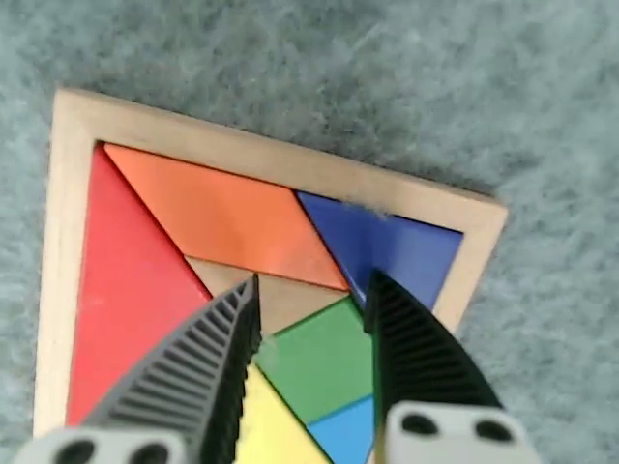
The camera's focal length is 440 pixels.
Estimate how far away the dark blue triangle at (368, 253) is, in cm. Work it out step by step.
Real size ≈ 2.7 cm
Endpoints: (357, 300), (379, 215)
Apparent size = √((379 - 357)² + (300 - 215)²) = 88 px
Depth = focal length × real size / apparent size = 440 × 2.7 / 88 = 13.5 cm
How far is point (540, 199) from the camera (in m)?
0.129
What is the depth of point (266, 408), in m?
0.141
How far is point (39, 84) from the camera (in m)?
0.113
